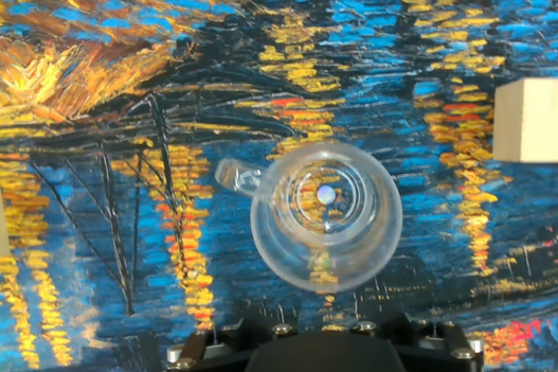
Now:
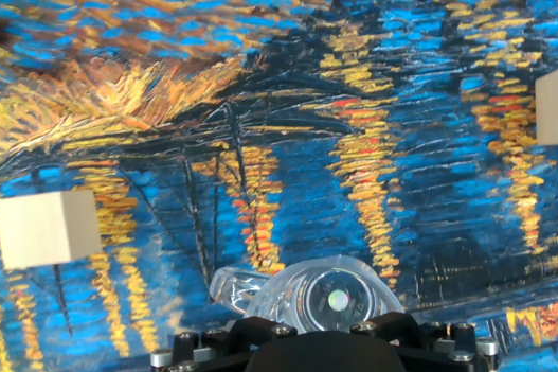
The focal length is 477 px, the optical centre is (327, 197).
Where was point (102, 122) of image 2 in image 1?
[10, 110]
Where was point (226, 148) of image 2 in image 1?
[150, 146]
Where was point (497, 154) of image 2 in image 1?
[448, 167]
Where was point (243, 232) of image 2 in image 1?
[167, 240]
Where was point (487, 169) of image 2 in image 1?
[437, 182]
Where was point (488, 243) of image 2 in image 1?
[434, 262]
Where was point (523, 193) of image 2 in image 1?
[474, 210]
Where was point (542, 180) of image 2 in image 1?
[496, 198]
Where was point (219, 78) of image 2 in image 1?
[145, 67]
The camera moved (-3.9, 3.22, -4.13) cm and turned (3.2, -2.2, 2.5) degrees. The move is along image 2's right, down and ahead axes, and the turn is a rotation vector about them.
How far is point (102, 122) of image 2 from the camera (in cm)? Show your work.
Match in image 1: (10, 110)
Lens distortion: small
With the camera's turn undone = (10, 110) rotated by (-3.2, 2.2, -2.5) degrees = (35, 152)
Parallax in x = 35 − 102 = -67 px
Pixels from centre = 35 − 327 = -292 px
Depth = (focal length × move right − pixels from centre × move ahead) / parallax = (477 × (-3.9) − (-292) × (-4.13)) / (-67) = (-1860.3 − 1205.96) / (-67) = -3066.26 / (-67) = 45.8 cm
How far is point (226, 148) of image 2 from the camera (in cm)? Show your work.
Match in image 1: (150, 146)
Lens distortion: small
With the camera's turn undone = (150, 146) rotated by (-3.2, 2.2, -2.5) degrees = (170, 181)
Parallax in x = 170 − 226 = -56 px
Pixels from centre = 170 − 327 = -157 px
Depth = (focal length × move right − pixels from centre × move ahead) / parallax = (477 × (-3.9) − (-157) × (-4.13)) / (-56) = (-1860.3 − 648.41) / (-56) = -2508.71 / (-56) = 44.8 cm
